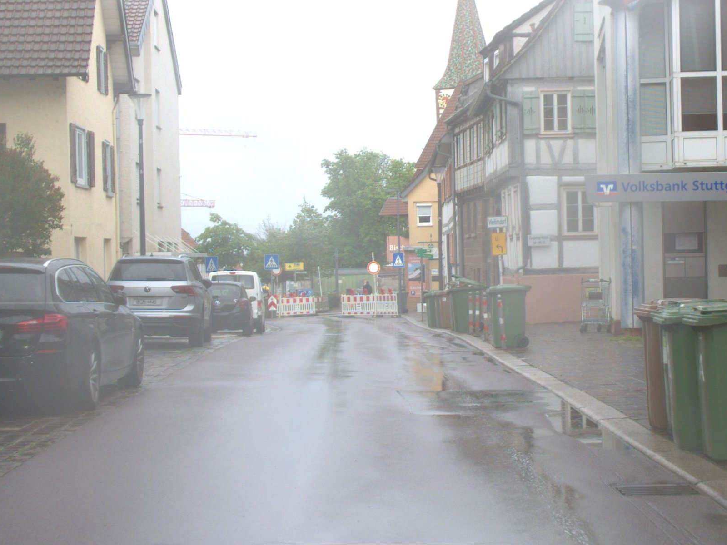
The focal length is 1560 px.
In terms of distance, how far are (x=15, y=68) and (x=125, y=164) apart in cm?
823

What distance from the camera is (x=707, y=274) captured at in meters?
29.6

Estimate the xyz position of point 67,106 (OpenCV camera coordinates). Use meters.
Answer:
(-7.46, -4.18, 39.38)

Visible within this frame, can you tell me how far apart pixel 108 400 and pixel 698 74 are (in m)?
15.7

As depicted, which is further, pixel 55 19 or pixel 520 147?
pixel 520 147

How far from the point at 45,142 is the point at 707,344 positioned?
23.1m

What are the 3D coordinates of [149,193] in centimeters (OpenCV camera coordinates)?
(-703, -257, 5116)

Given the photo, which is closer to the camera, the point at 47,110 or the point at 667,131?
the point at 667,131

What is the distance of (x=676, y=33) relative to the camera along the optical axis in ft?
92.6

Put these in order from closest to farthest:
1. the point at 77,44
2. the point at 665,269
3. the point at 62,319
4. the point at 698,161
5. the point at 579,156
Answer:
the point at 62,319
the point at 698,161
the point at 665,269
the point at 77,44
the point at 579,156

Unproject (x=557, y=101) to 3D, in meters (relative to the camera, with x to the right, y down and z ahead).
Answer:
(5.28, -4.62, 42.39)

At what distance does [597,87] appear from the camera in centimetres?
4232

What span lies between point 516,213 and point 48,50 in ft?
53.1

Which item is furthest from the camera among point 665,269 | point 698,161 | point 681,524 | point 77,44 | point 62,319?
point 77,44

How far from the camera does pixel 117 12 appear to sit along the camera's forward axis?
45.7 meters

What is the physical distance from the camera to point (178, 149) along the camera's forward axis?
188 feet

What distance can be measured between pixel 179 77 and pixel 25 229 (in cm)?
2841

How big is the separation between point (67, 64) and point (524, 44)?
666 inches

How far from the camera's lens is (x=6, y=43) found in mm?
39192

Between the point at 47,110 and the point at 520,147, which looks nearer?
the point at 47,110

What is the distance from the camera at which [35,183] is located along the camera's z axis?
3147cm

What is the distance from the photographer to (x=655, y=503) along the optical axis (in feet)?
30.8

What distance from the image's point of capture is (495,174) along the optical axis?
177ft
